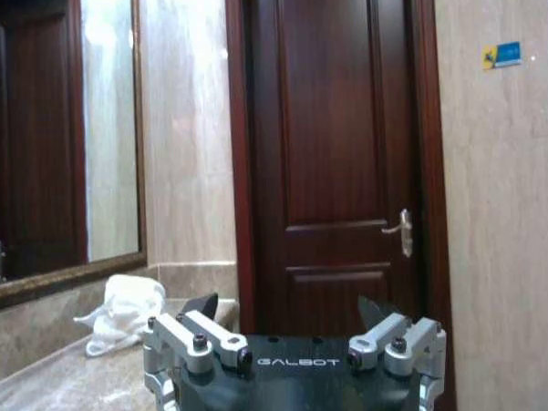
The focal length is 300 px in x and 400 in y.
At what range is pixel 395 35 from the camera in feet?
4.060

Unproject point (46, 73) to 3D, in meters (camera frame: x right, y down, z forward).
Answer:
(-1.188, -0.517, 1.550)

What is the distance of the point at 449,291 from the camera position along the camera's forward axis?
109.9 cm

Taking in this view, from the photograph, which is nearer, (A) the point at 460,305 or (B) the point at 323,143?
(A) the point at 460,305

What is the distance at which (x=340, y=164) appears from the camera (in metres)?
1.282

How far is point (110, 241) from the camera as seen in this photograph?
1.371m

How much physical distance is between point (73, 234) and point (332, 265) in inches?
48.34

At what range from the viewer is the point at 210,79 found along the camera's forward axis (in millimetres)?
1313

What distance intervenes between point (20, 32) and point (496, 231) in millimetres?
2335

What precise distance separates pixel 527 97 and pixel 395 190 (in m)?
0.500

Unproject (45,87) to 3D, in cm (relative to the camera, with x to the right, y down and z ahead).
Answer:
(-119.2, -46.0, 155.0)

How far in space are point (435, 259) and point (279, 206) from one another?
2.076 feet

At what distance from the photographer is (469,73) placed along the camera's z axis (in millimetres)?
1102

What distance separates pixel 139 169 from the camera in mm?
1209

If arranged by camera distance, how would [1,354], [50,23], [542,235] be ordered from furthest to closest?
[50,23]
[542,235]
[1,354]

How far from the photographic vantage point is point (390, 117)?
124.1 centimetres

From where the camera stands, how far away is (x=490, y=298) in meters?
1.075

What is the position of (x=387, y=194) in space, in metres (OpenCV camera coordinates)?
(0.470, -0.035, 1.243)

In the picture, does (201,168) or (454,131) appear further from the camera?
(201,168)

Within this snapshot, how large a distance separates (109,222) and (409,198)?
1.325 m

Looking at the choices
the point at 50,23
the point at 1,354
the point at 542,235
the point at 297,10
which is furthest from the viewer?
the point at 50,23

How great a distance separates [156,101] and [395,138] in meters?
1.054
